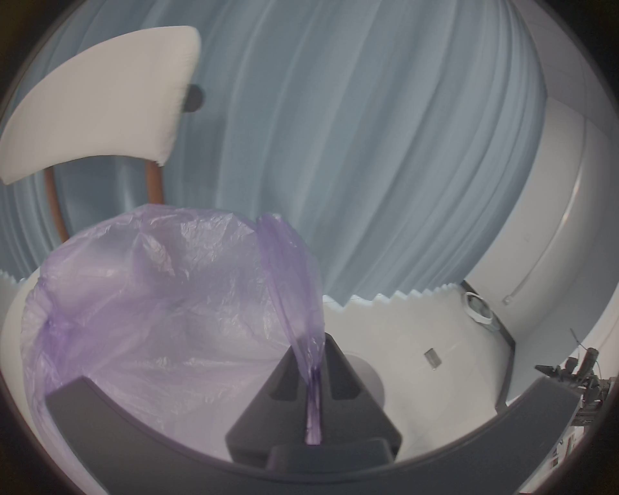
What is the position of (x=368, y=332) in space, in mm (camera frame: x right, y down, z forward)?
(318, 459, 818)

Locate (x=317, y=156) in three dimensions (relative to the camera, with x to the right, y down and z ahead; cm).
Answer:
(1.5, -18.3, 30.8)

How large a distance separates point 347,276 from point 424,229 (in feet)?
1.329

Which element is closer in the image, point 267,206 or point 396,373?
point 267,206

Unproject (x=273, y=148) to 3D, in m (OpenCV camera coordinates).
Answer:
(-0.078, -0.213, 0.322)

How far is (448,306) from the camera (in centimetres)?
117.8

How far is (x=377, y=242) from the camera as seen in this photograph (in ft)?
2.057

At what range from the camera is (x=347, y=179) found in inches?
17.34

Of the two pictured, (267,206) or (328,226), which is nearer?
(267,206)

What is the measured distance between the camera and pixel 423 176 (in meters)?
0.476

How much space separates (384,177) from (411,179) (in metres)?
0.191

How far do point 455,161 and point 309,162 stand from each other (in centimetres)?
61.5

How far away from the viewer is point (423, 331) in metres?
0.912

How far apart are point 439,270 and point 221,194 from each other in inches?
54.03

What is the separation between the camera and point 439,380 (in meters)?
0.608

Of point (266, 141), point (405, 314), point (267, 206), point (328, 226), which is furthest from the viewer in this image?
point (405, 314)

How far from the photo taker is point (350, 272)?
72.8cm

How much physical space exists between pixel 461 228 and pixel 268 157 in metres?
1.095

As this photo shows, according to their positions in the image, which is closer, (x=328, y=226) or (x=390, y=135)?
(x=390, y=135)

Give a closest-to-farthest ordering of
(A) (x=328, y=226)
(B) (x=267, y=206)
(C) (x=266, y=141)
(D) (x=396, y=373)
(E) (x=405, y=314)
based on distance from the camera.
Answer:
1. (C) (x=266, y=141)
2. (B) (x=267, y=206)
3. (A) (x=328, y=226)
4. (D) (x=396, y=373)
5. (E) (x=405, y=314)

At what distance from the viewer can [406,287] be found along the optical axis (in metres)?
1.033

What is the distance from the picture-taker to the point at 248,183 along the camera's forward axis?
349mm

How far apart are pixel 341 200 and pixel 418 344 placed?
98.9cm
